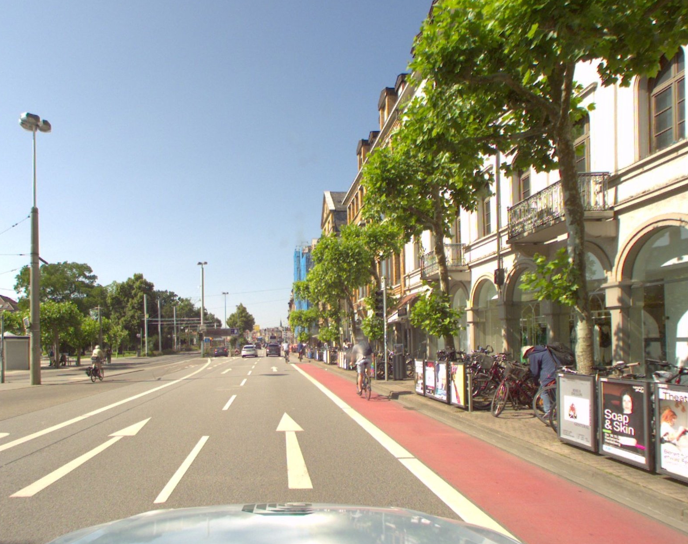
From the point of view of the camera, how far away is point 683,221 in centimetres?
1045

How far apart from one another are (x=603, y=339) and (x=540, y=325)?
297 centimetres

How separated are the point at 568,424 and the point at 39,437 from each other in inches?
330

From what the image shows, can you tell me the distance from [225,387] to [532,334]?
13.0 metres

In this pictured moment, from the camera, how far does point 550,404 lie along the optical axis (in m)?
6.71

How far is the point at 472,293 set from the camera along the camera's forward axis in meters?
19.2

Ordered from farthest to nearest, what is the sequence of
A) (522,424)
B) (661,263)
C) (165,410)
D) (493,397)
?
1. (661,263)
2. (165,410)
3. (493,397)
4. (522,424)

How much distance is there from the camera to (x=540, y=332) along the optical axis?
1655 cm

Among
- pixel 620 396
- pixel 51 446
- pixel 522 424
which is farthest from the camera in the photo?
pixel 522 424

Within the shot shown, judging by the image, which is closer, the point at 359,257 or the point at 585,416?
the point at 585,416

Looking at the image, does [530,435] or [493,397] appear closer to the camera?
[530,435]

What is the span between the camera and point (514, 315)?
16.7 m

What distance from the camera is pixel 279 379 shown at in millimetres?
17648

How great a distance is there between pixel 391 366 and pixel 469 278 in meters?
5.16

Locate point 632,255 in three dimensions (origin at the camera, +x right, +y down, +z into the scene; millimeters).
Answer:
(6698, -258, 11793)

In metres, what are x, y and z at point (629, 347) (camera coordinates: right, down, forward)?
(6.79, 1.92, 11.67)

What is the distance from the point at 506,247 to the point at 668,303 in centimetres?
538

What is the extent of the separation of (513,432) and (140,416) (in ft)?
23.9

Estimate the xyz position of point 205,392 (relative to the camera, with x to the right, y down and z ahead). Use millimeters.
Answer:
(-4674, 3917, 13343)

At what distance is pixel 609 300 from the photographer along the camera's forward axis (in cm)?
1205

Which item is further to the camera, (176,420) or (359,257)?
(359,257)

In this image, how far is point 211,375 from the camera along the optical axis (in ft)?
70.5

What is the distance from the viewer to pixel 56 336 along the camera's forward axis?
32.3 meters
